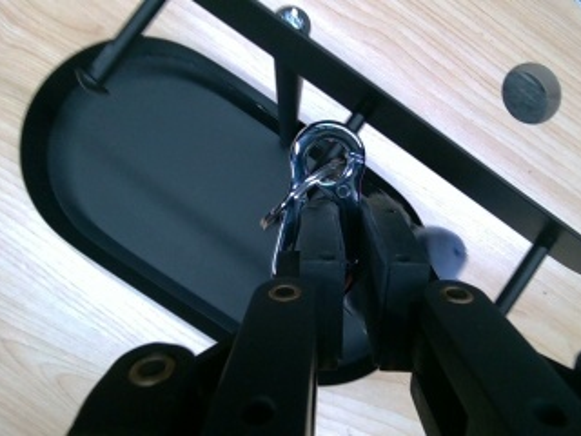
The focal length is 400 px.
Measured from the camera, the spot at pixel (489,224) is 11.7 in away.
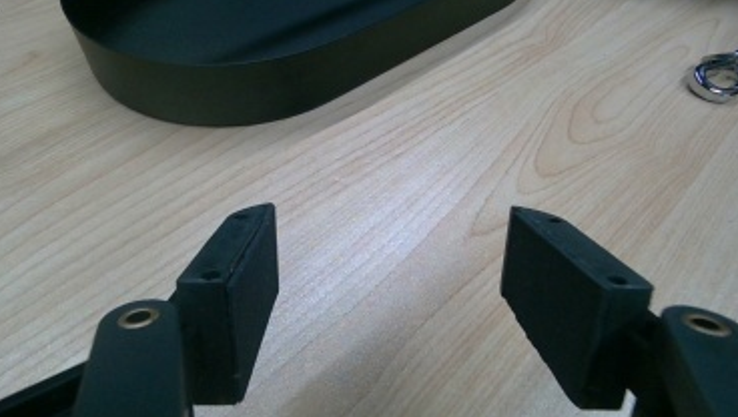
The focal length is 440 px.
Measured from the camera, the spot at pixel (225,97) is 7.0 in away.
